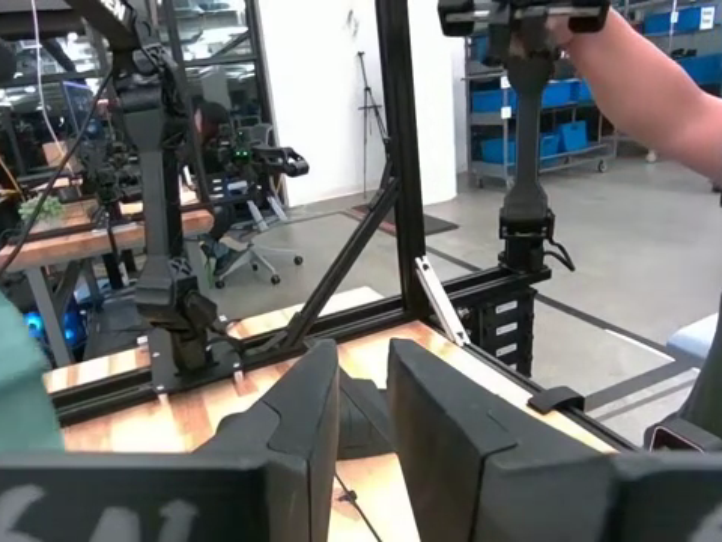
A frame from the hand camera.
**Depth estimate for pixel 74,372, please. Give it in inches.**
29.9 in

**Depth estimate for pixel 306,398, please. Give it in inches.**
2.9 in

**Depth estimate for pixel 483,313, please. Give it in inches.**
36.3 in

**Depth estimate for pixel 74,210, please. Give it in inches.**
79.6 in

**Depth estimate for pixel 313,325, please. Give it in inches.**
31.9 in

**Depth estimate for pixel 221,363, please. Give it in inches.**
27.9 in

